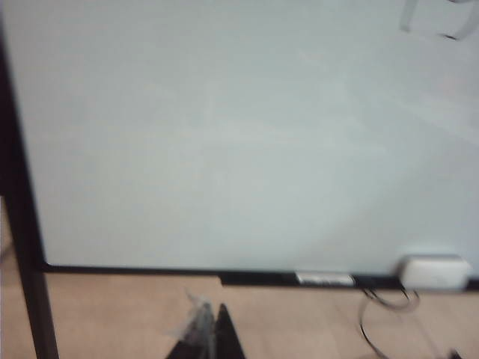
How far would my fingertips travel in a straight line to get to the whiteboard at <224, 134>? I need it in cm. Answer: 41.7 cm
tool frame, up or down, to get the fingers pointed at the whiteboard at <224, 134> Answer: down
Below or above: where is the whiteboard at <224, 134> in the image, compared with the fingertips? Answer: above
